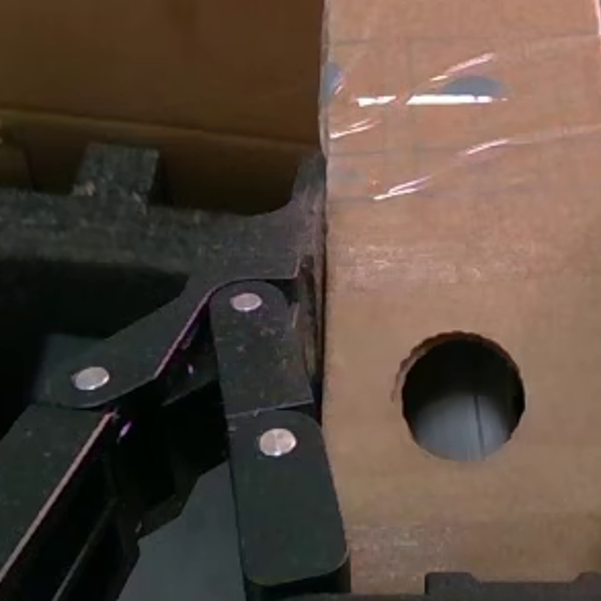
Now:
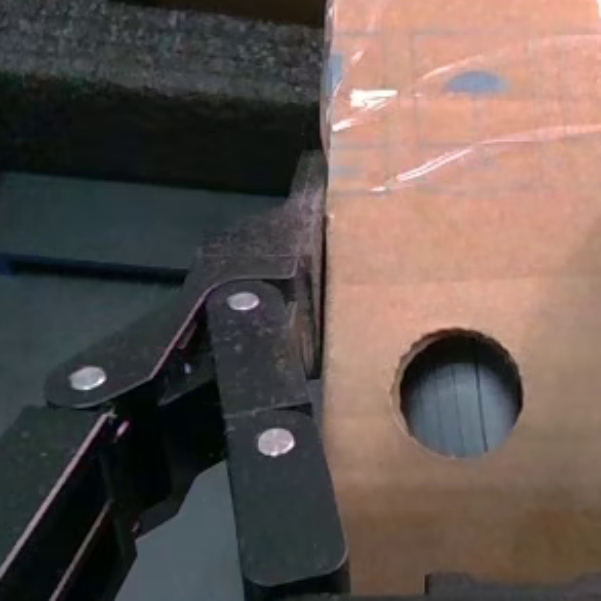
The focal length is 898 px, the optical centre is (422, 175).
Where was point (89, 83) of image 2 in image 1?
[132, 266]
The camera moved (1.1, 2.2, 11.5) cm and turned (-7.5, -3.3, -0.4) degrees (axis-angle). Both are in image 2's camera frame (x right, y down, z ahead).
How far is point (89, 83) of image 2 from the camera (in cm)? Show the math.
Same point in image 1: (132, 266)
Lens distortion: small
Without the rotation = (132, 266) rotated by (7.5, 3.3, 0.4) degrees = (189, 146)
Shift in x = 189 - 89 = 100 px
Pixels from centre = 189 - 422 = -233 px
Depth = (focal length * move right - pixels from centre * move ahead) / shift = (898 * 1.1 - (-233) * 11.5) / 100 = (987.8 - (-2679.5)) / 100 = 3667.3 / 100 = 36.7 cm
